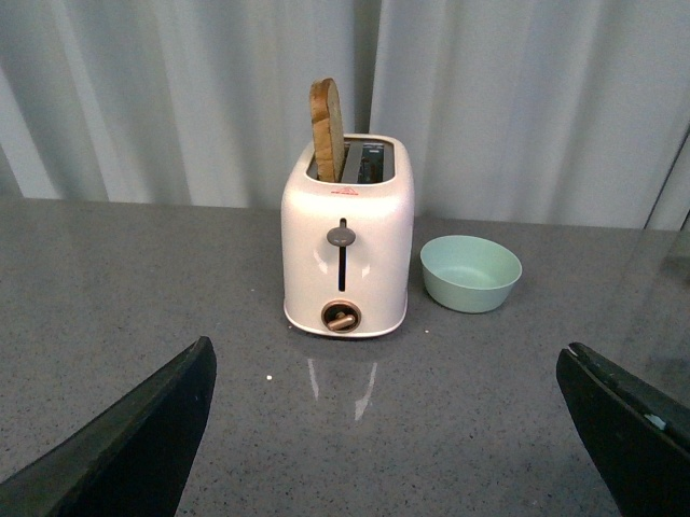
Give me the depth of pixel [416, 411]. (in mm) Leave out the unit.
380
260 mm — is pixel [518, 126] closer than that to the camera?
No
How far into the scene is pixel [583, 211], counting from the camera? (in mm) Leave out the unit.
696
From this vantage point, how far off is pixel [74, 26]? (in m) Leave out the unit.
0.585
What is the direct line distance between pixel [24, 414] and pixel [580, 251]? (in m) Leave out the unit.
0.701
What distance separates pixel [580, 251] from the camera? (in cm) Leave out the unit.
63.7
